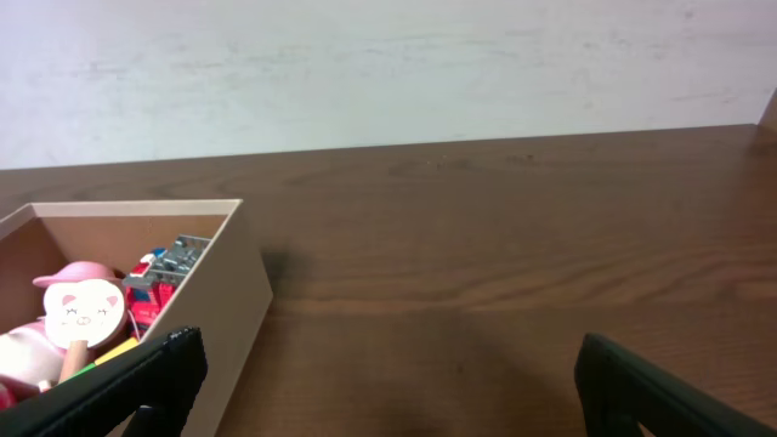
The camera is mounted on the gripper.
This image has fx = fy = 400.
How far must the fingertips go to be at the box seen at x=106, y=232? Answer in centimeters. Just the number. -> 31.2
Align with the hat seen at x=81, y=271: left or right? -> left
